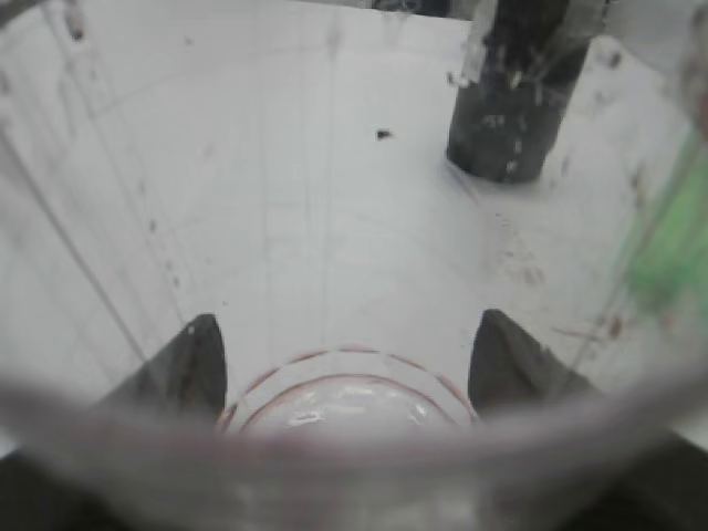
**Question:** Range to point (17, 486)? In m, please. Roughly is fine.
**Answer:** I'd say 0.06 metres.

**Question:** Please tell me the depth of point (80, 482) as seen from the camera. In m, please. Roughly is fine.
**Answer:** Close to 0.06 metres.

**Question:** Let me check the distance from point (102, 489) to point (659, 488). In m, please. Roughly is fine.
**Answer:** Somewhere around 0.06 metres.

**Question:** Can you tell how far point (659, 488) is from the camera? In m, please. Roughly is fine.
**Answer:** It's 0.06 metres away.

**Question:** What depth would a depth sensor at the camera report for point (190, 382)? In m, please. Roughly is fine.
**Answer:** 0.10 metres.

